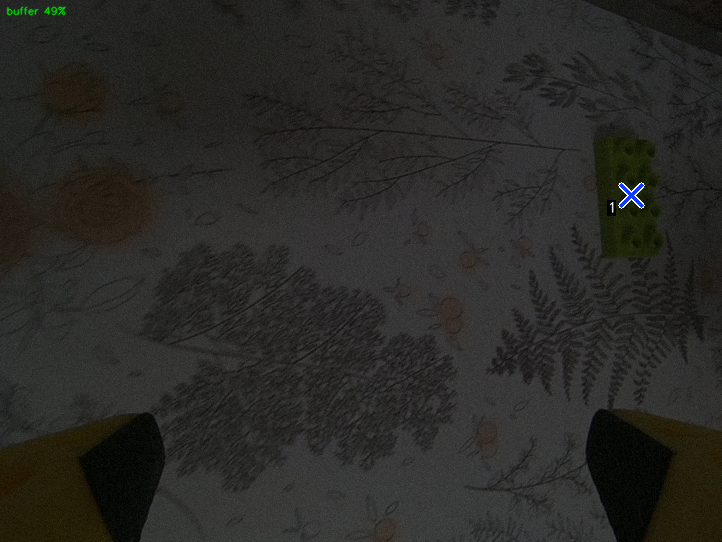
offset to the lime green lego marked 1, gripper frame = Right by 14 cm / up by 1 cm / forward by 16 cm
